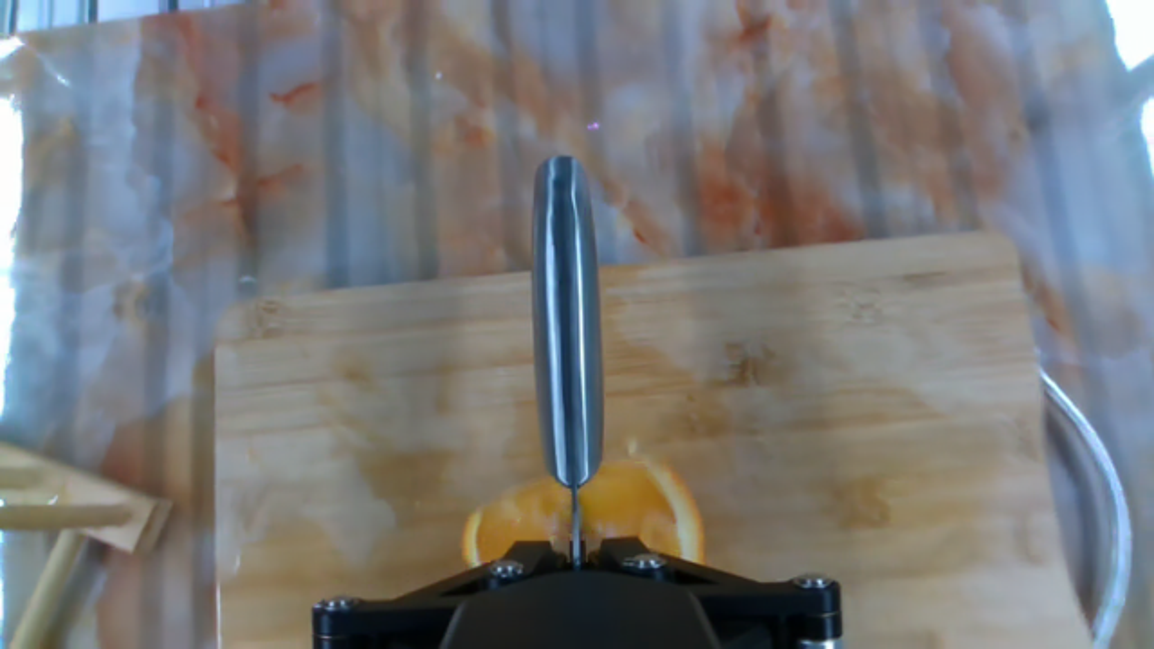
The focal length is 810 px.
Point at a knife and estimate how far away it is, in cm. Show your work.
Position in the image: (567, 325)
Edges: (536, 363), (601, 360)
Span in pixels = √((601 - 536)² + (363 - 360)²) = 65 px
True span ≈ 1.3 cm
Distance from the camera = focal length · true span / span in pixels = 810 · 1.3 / 65 = 16.2 cm
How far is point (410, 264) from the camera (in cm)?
36.0
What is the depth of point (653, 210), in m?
0.363
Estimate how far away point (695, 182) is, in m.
0.365
